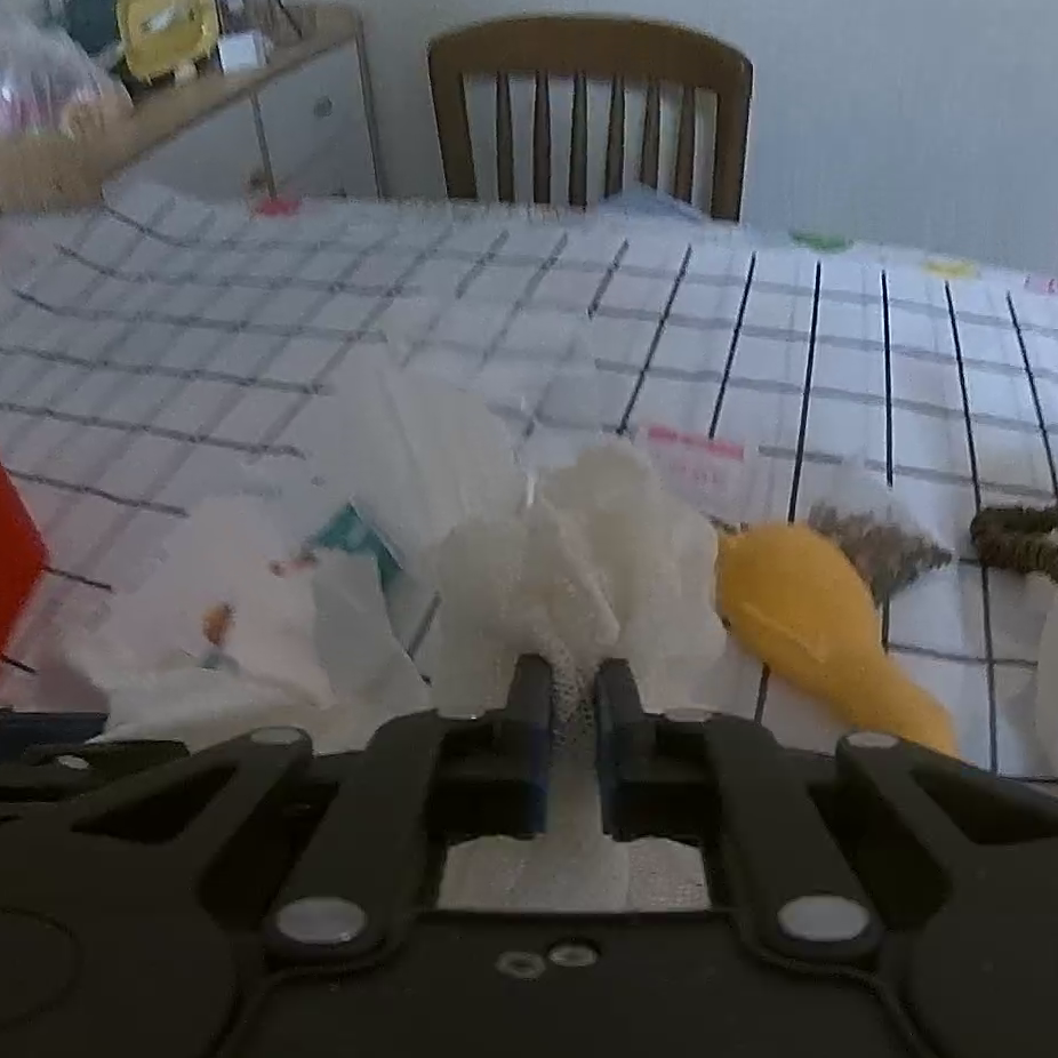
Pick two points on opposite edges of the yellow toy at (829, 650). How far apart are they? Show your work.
True size ≈ 3.4 cm
Endpoints: (785, 680), (878, 618)
Size in pixels = √((878 − 785)² + (680 − 618)²) = 112 px
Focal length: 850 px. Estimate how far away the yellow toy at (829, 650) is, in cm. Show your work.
Distance = focal length × true size ÷ size in pixels = 850 × 3.4 ÷ 112 = 25.8 cm
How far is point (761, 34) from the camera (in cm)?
101.1
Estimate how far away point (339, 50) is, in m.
1.051
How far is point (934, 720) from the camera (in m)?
0.221
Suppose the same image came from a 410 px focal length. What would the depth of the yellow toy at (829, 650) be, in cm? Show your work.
Distance = focal length × true size ÷ size in pixels = 410 × 3.4 ÷ 112 = 12.4 cm
